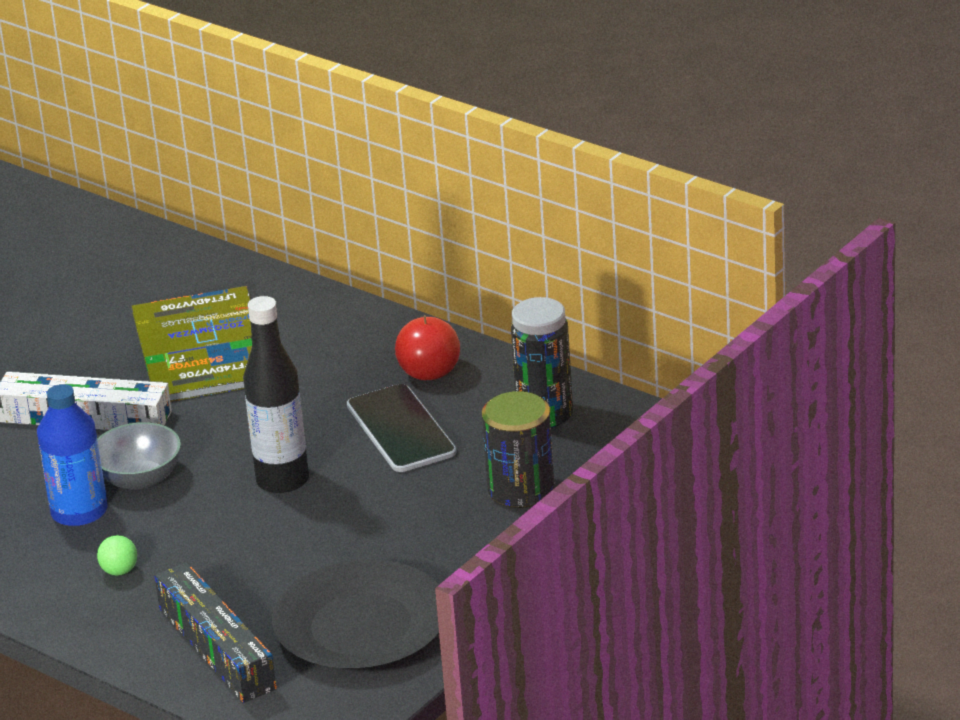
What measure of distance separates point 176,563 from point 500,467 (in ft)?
1.203

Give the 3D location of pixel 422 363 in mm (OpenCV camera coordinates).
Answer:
(-66, 4, 3822)

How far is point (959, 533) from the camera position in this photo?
459.8 cm

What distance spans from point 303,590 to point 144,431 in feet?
1.148

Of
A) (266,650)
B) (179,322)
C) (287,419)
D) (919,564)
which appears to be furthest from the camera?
(919,564)

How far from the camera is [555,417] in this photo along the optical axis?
3751mm

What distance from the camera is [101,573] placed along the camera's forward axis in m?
3.587

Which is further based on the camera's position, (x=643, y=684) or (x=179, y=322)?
(x=179, y=322)

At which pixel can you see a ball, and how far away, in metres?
(117, 555), 3.555 metres

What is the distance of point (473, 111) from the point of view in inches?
151.88

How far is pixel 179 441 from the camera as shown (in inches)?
146.37

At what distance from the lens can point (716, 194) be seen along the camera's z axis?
3666 mm

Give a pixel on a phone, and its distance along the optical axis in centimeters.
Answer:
(401, 428), 376.8 centimeters

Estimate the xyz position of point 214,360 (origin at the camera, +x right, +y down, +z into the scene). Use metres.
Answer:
(-0.313, 0.001, 3.906)

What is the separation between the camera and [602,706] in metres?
3.266

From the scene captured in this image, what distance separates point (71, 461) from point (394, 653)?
453mm

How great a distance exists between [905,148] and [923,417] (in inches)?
31.00

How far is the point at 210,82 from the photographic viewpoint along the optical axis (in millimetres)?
4110

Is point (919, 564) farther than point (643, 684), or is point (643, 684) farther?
point (919, 564)
